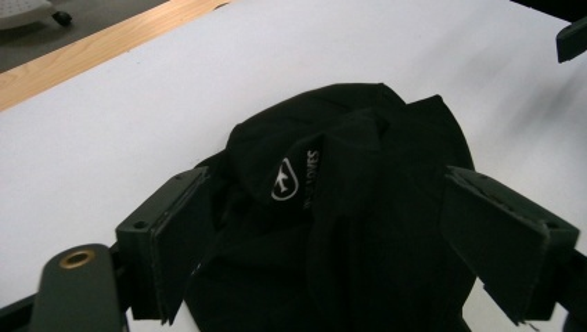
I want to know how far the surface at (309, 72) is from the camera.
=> The camera is 31 cm from the surface at (309, 72).
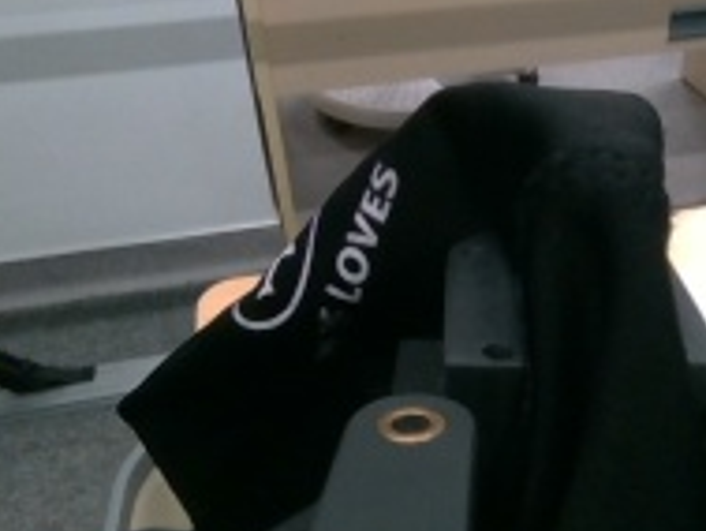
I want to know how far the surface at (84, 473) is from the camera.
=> The camera is 127 cm from the surface at (84, 473).
